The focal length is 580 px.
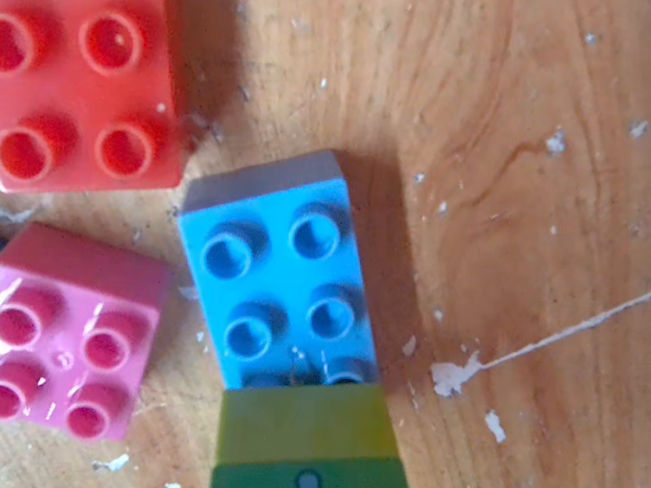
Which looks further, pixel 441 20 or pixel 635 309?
pixel 635 309

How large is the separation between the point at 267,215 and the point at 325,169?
0.58 inches

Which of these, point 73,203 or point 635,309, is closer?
point 73,203

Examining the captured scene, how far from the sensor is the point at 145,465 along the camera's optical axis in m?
0.149

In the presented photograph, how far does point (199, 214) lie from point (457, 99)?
2.29 inches

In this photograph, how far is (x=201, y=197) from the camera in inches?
4.48

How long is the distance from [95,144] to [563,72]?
94 millimetres

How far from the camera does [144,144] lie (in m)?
0.096

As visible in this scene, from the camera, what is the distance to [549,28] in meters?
0.120

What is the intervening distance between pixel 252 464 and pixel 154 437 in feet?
0.200

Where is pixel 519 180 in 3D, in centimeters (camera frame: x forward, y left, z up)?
(13.1, -4.3, 1.3)

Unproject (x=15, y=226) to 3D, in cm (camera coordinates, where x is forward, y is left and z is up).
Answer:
(12.4, 6.7, 0.4)

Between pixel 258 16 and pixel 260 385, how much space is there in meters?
0.067

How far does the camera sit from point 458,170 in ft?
0.422

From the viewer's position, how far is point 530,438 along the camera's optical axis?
0.517ft

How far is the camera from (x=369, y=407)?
0.349ft

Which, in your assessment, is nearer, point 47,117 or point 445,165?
point 47,117

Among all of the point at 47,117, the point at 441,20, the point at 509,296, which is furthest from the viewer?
the point at 509,296

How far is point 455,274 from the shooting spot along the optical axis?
0.138m

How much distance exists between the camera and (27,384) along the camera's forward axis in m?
0.112

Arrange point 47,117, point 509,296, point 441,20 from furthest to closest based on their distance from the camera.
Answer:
1. point 509,296
2. point 441,20
3. point 47,117

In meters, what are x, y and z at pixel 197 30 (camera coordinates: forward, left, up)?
(0.113, 0.025, 0.039)
